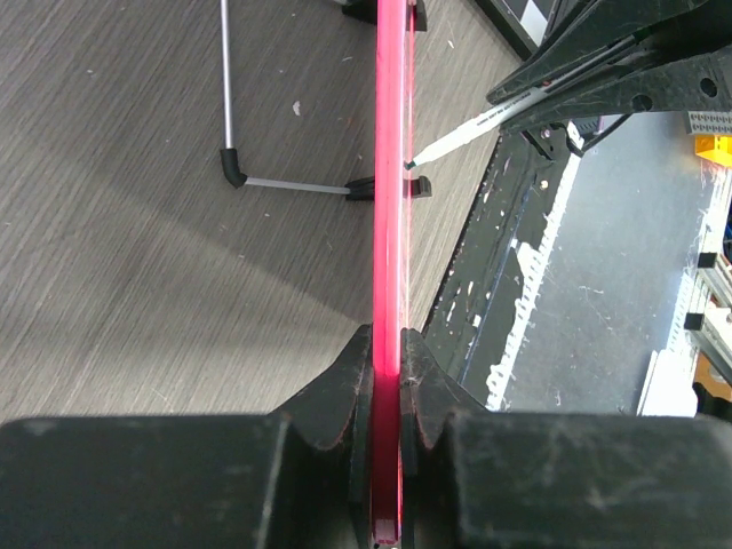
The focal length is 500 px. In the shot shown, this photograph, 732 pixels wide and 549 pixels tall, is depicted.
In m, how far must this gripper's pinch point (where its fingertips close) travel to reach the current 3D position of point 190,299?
0.208

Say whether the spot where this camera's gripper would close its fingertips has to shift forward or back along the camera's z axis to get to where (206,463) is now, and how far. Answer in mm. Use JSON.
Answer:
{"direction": "back", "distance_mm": 117}

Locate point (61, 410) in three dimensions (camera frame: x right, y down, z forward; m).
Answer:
(-0.169, 0.075, 0.281)

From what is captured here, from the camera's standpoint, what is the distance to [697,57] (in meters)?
0.163

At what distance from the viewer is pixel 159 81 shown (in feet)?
1.016

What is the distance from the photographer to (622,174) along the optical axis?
644mm

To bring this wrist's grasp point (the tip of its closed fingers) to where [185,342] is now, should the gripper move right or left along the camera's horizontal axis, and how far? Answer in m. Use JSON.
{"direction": "left", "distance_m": 0.120}

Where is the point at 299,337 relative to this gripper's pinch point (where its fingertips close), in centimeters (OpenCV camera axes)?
(-5.4, 2.8, 21.7)

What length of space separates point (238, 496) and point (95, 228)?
0.300 metres

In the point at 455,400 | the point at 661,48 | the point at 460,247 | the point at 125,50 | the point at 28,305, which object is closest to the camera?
the point at 455,400

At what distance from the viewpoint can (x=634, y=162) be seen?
0.663 meters

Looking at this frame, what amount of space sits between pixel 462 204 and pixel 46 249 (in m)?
0.332

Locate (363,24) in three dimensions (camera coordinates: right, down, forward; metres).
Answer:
(-0.002, -0.201, 0.399)

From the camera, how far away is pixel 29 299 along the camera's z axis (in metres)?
0.273

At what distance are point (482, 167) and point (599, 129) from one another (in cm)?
22.7

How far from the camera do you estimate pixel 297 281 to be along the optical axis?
0.365m

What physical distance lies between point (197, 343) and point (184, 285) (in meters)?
0.038

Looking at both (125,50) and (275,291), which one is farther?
(275,291)

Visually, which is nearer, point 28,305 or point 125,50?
point 28,305

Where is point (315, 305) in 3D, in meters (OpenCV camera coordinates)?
(-0.037, 0.024, 0.374)

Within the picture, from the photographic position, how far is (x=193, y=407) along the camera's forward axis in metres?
0.323

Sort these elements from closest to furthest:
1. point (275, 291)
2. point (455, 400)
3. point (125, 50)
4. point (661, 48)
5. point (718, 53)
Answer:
1. point (455, 400)
2. point (718, 53)
3. point (661, 48)
4. point (125, 50)
5. point (275, 291)

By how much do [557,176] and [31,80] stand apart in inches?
19.25

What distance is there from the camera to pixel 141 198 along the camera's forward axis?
30.4cm

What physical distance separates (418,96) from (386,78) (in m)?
0.352

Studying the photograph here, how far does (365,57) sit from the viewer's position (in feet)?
1.314

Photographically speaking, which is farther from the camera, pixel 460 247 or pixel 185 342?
pixel 460 247
